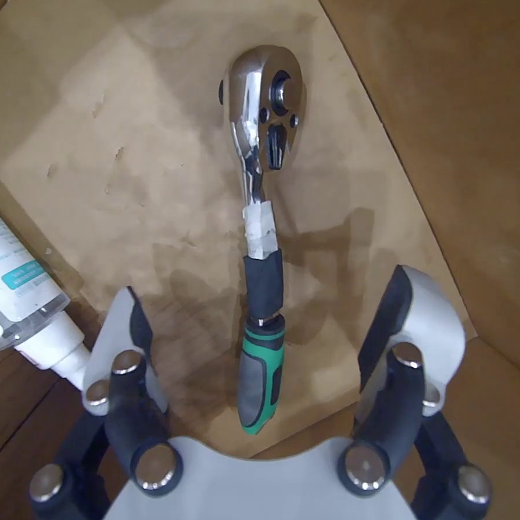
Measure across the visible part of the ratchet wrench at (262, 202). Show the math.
Real size: about 18.4 cm
Opposite edges: (262, 46), (262, 426)
Size in the image = 426 - 46 = 380 px
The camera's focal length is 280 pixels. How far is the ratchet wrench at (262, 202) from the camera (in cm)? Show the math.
Depth = focal length * real size / size in the image = 280 * 18.4 / 380 = 13.6 cm
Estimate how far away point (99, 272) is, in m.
0.154
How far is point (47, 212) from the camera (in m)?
0.139
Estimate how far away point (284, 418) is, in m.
0.203
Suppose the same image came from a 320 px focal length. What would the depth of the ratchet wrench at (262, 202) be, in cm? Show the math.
Depth = focal length * real size / size in the image = 320 * 18.4 / 380 = 15.5 cm
